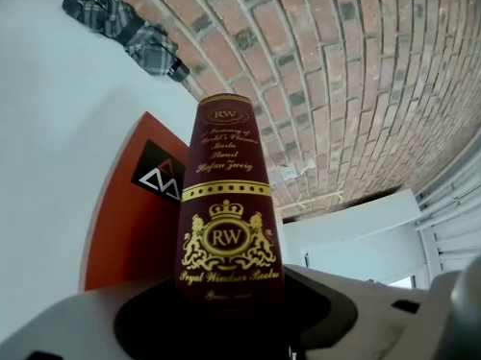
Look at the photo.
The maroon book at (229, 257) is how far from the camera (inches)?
Maybe 3.3 in.
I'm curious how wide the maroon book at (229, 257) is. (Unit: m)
My estimate is 0.066 m.
